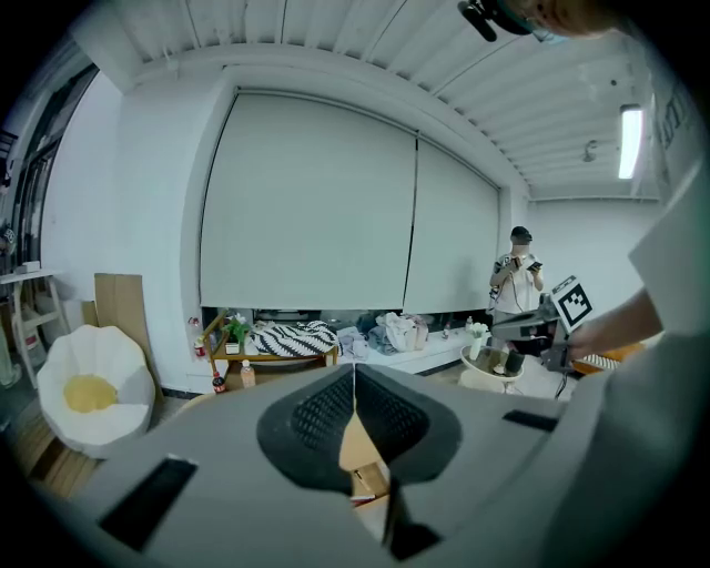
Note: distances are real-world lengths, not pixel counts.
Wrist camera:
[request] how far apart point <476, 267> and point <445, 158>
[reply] 1.43 m.
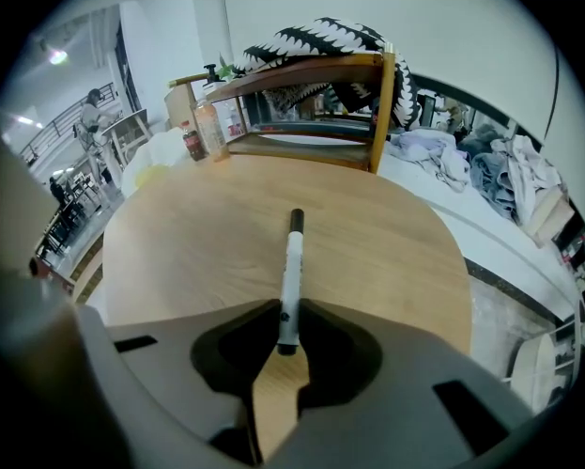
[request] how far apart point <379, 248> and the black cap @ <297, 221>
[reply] 0.10 m.
